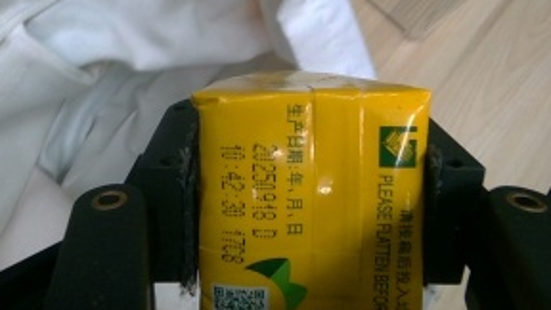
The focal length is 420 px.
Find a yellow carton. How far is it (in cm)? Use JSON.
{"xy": [314, 136], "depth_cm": 7.4}
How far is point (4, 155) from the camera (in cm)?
21.3
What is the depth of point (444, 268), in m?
0.08
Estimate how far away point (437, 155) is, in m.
0.08
